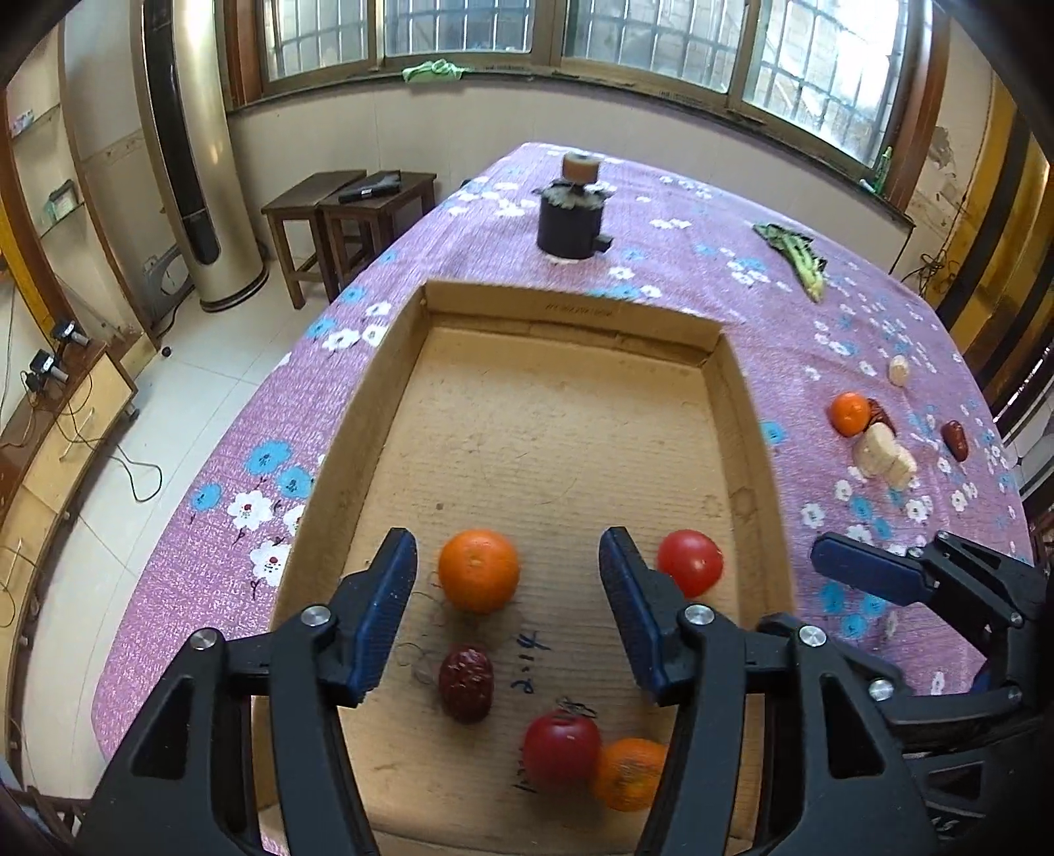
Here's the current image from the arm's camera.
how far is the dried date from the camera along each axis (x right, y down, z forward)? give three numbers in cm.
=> (-1.5, 9.1, 12.7)
